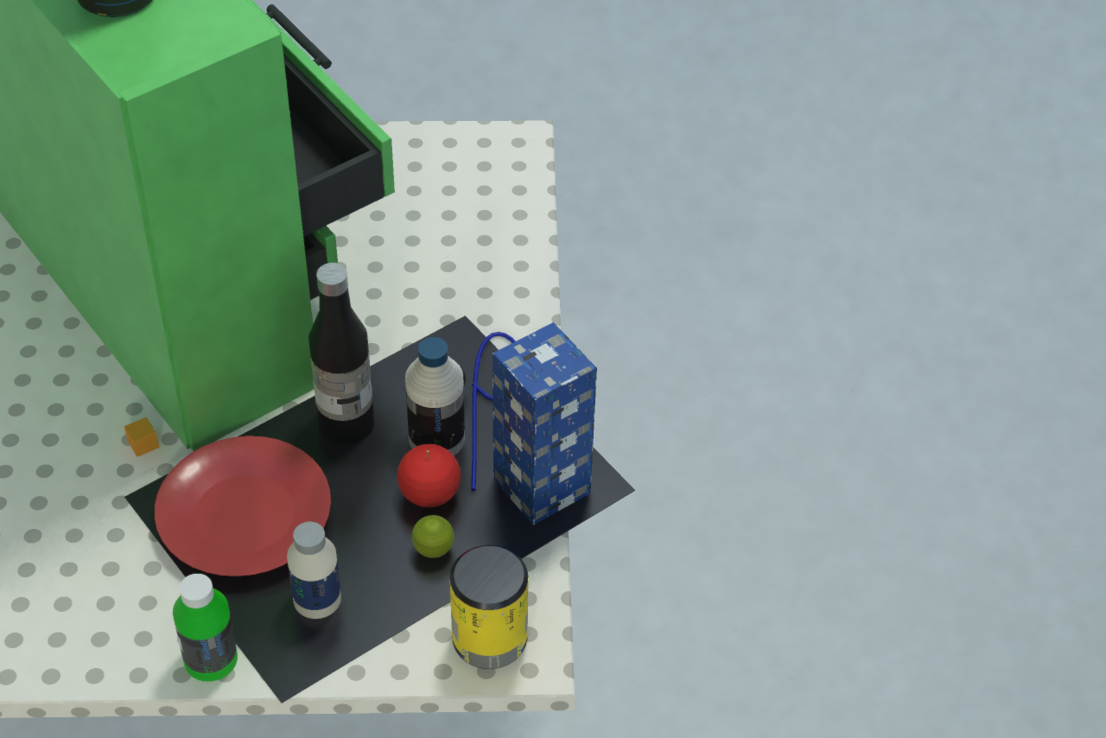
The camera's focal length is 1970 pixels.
In camera coordinates, the ball at (433, 536) has a depth of 6.5 ft.
The scene depth at the spot at pixel (384, 127) is 8.0 ft.
The depth gap between the spot at pixel (207, 60) and the farther spot at pixel (493, 53) is 6.6 ft.
The vector from the cube at (142, 436) to the ball at (433, 536) has a length of 1.1 ft.
